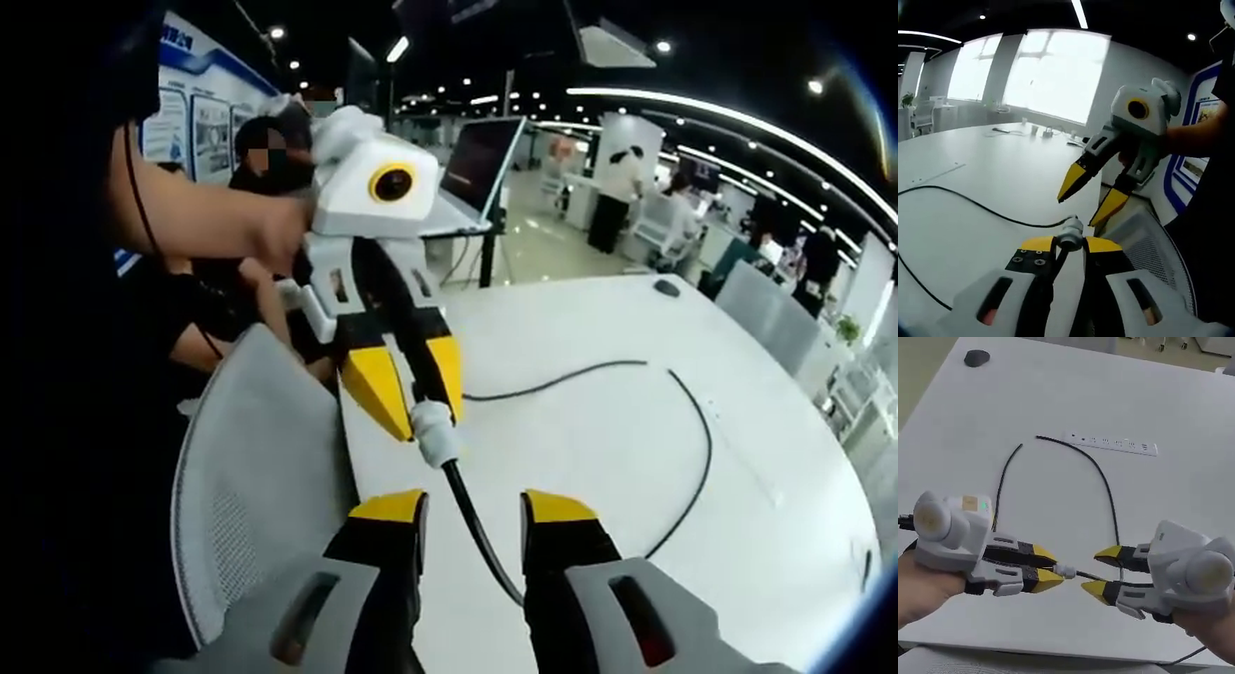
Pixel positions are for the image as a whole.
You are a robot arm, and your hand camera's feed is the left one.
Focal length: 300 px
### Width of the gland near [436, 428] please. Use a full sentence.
Side to side, the width of the gland near [436, 428] is about 1.9 centimetres.

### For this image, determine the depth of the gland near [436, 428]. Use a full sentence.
Seen from the camera, the gland near [436, 428] lies at a depth of 13.4 centimetres.

